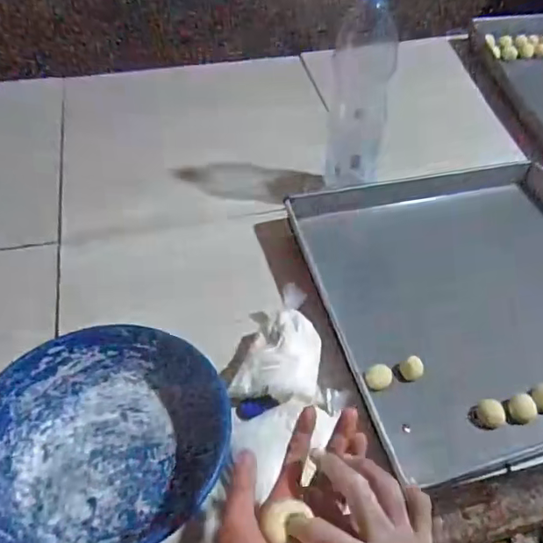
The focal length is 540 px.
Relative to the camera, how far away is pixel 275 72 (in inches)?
33.06

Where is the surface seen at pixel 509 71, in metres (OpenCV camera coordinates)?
(0.548, -0.457, 1.222)

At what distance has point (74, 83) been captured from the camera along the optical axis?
2.592 feet

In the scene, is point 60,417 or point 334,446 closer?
point 334,446

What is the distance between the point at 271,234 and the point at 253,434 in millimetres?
325

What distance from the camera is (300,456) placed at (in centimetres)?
45.3

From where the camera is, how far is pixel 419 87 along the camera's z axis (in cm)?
114.0

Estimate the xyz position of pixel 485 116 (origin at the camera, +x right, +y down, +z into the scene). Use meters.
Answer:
(0.437, -0.314, 1.080)

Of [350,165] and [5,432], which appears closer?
[5,432]

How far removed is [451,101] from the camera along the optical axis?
1115 millimetres

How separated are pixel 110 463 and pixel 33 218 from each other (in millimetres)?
380

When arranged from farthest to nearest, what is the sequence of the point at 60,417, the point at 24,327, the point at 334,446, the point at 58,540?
the point at 24,327
the point at 60,417
the point at 58,540
the point at 334,446

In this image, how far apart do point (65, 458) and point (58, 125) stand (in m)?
0.452

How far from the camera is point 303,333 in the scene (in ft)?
2.180

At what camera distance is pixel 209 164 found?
2.869ft

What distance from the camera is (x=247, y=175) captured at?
0.886m

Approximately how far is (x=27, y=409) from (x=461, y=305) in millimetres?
567

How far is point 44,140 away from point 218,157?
9.59 inches

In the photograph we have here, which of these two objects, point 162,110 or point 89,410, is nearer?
point 89,410

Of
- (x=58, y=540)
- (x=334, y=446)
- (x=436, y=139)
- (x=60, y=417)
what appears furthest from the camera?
(x=436, y=139)

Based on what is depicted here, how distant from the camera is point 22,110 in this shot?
763 mm

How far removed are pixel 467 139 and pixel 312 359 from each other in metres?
0.691

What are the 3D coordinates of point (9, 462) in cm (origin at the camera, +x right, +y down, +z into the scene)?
(-27.9, 20.7, 59.1)
